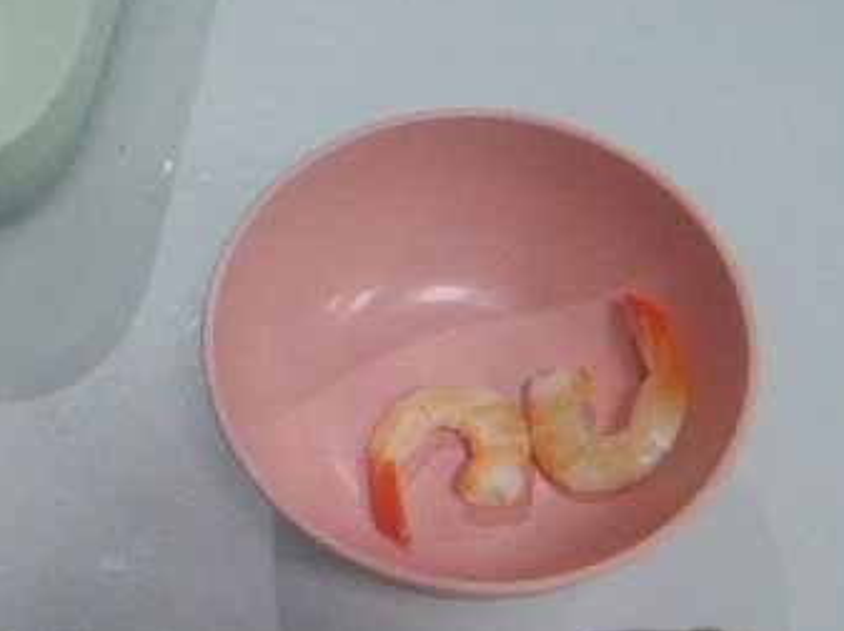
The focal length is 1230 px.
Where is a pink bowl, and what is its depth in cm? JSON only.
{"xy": [462, 244], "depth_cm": 36.1}
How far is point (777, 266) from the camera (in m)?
0.377
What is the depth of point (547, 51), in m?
0.416
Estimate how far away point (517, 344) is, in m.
0.360
